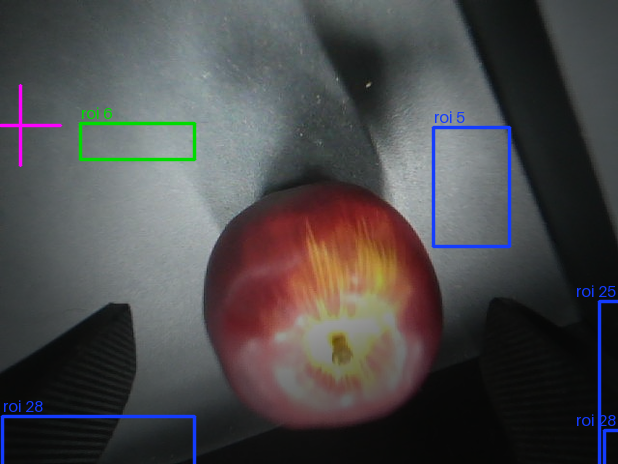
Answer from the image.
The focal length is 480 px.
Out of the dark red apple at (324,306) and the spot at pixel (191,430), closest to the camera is the dark red apple at (324,306).
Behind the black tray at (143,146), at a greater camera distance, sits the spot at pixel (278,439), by 57mm.
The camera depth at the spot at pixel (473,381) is 207mm.
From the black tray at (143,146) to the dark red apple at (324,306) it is 98mm.
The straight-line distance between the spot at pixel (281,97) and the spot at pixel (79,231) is 100mm.
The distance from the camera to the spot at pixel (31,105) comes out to 172mm.
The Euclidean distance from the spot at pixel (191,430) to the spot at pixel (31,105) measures 170mm.
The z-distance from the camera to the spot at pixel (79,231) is 194mm.
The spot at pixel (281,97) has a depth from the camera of 165mm.
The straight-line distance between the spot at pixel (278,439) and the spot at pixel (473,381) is 97mm.
